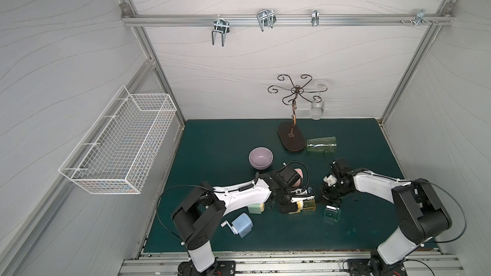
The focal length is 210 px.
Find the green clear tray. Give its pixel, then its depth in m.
(332, 213), 0.896 m
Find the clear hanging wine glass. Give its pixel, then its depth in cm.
(317, 108), 101.3 cm
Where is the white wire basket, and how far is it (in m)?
(118, 154), 0.697 m
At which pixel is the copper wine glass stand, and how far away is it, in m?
(290, 132), 1.135 m
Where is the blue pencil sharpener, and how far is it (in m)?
(242, 226), 0.781 m
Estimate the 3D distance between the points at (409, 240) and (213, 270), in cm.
56.1
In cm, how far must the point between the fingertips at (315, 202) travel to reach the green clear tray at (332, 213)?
7.9
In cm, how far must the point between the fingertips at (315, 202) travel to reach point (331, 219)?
9.2
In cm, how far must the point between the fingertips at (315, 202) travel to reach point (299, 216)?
9.3
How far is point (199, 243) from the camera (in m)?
0.47
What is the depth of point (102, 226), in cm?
67.7
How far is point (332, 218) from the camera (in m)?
0.88
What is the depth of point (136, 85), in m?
0.81
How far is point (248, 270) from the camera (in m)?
0.77
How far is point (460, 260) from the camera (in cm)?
77.8
